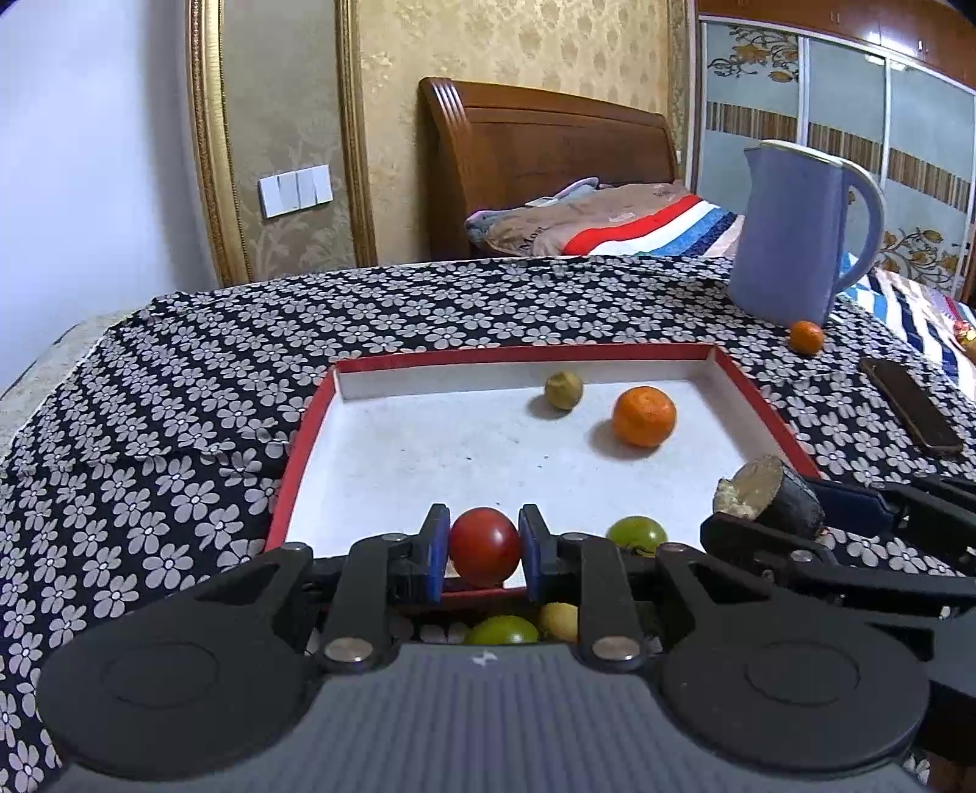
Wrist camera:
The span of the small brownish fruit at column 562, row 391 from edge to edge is 3cm.
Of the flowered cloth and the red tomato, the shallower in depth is the red tomato.
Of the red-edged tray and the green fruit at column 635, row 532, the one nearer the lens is the green fruit.
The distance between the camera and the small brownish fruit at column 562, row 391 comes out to 32cm.
